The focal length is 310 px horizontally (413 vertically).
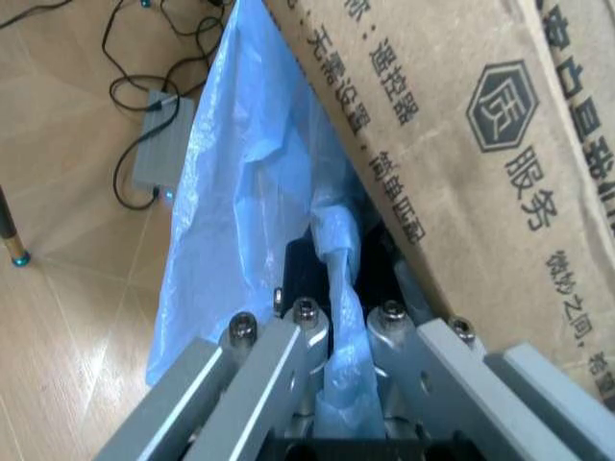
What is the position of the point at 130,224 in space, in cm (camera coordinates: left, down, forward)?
(46.4, -1.6, 83.3)

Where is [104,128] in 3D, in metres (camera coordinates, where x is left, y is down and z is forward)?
(0.576, -0.225, 0.896)

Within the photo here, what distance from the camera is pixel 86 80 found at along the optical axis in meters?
0.93

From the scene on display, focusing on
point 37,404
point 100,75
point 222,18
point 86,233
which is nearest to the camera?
point 37,404

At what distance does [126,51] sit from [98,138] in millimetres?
269

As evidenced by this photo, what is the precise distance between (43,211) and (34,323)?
0.21 metres

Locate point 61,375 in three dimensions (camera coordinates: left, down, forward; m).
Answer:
(0.535, 0.237, 0.683)

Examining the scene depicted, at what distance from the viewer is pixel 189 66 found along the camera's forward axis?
3.471 ft

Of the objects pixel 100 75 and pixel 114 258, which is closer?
pixel 114 258

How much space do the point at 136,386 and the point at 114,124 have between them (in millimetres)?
565

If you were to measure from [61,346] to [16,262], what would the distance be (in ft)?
0.60

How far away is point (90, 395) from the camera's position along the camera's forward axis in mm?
687

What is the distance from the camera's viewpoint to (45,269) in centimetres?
73.9

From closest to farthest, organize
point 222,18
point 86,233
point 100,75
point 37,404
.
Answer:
point 37,404
point 86,233
point 100,75
point 222,18

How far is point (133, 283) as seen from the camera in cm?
78.8

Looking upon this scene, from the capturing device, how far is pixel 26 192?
2.559 ft

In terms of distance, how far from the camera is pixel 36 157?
2.669 feet

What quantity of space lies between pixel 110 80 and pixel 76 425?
729 mm

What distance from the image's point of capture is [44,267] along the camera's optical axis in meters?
0.74

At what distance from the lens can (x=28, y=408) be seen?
648 millimetres

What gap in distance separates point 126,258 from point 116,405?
0.27 meters

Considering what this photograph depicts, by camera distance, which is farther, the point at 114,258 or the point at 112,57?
the point at 112,57

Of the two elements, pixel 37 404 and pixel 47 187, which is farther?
pixel 47 187
